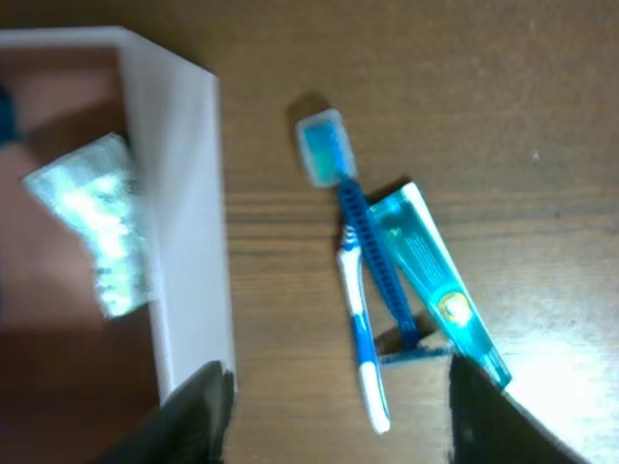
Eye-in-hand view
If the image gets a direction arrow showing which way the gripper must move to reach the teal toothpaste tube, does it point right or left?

right

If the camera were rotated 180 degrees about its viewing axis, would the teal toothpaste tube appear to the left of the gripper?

yes

